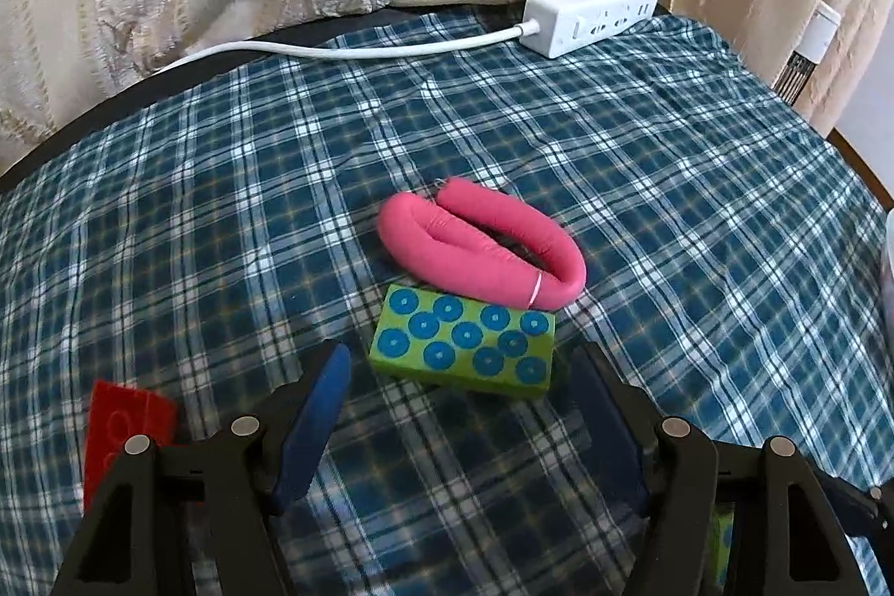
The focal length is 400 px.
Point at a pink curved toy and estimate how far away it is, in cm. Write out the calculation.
Location: (429, 241)
Edge pixels: (381, 208), (584, 281)
Size in pixels = sqrt((584 - 381)**2 + (281 - 208)**2) = 216 px
Real size ~ 8.1 cm
Depth = focal length * real size / size in pixels = 400 * 8.1 / 216 = 15.0 cm
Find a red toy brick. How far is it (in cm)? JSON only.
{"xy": [134, 411], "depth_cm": 9.3}
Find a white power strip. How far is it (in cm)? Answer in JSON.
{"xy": [573, 19], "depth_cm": 24.7}
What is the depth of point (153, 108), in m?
0.218
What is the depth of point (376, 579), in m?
0.091
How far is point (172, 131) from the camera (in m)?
0.204
